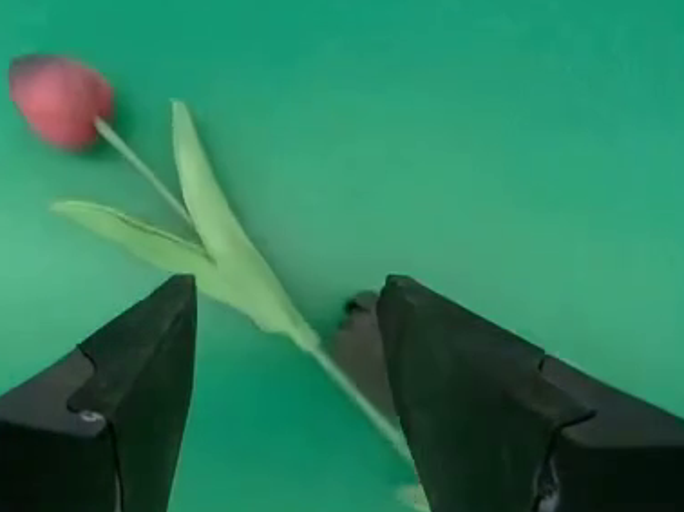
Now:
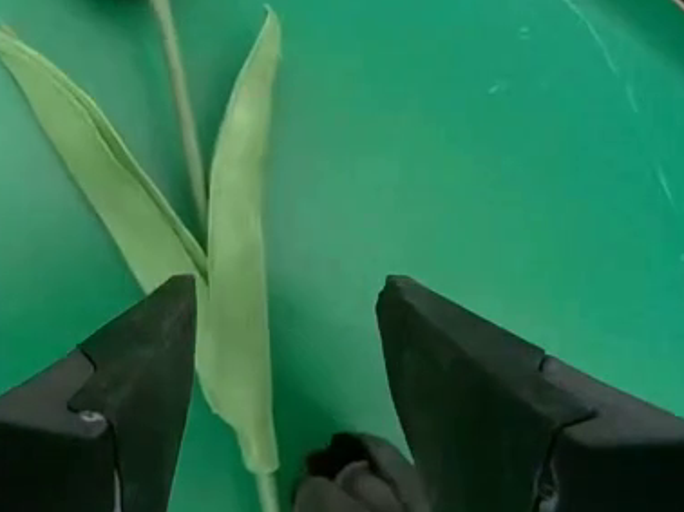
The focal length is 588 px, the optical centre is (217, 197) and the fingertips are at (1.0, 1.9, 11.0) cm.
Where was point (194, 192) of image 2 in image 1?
[188, 225]
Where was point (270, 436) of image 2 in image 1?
[306, 326]
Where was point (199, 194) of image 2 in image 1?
[190, 221]
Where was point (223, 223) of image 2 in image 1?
[205, 226]
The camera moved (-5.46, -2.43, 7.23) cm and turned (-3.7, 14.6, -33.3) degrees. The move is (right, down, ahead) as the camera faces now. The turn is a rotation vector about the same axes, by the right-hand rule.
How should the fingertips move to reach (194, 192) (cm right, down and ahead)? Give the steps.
Match in image 1: (188, 225)
Lens distortion: small
Corrected for the turn = (188, 225) rotated by (3.7, -14.6, 33.3) degrees = (41, 124)
Parallax in x = 41 - 194 = -153 px
Pixels from centre = 41 - 217 = -176 px
Depth = (focal length * move right - pixels from centre * move ahead) / parallax = (588 * (-5.46) - (-176) * 7.23) / (-153) = (-3210.48 - (-1272.48)) / (-153) = -1938 / (-153) = 12.7 cm
Right of the camera = (x - centre x) * depth / focal length = (194 - 217) * 12.7 / 588 = -0.5 cm
Down from the camera = (y - centre y) * depth / focal length = (192 - 197) * 12.7 / 588 = -0.1 cm
From the fingertips = (right, down, depth) - fingertips = (-0.5, -0.1, 12.7) - (1.0, 1.9, 11.0) = (-1.5, -2.0, 1.7) cm
Would closing now pinch that exact spot? no
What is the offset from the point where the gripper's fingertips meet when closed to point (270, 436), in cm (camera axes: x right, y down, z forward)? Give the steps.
Match in image 1: (306, 326)
Lens distortion: small
Corrected for the turn = (306, 326) rotated by (3.7, -14.6, 33.3) degrees = (89, 275)
Parallax in x = 89 - 270 = -181 px
Pixels from centre = 89 - 217 = -128 px
Depth = (focal length * move right - pixels from centre * move ahead) / parallax = (588 * (-5.46) - (-128) * 7.23) / (-181) = (-3210.48 - (-925.44)) / (-181) = -2285.04 / (-181) = 12.6 cm
Right of the camera = (x - centre x) * depth / focal length = (270 - 217) * 12.6 / 588 = 1.1 cm
Down from the camera = (y - centre y) * depth / focal length = (436 - 197) * 12.6 / 588 = 5.1 cm
From the fingertips = (right, down, depth) - fingertips = (1.1, 5.1, 12.6) - (1.0, 1.9, 11.0) = (0.1, 3.2, 1.6) cm
Would closing now pinch that exact spot? no
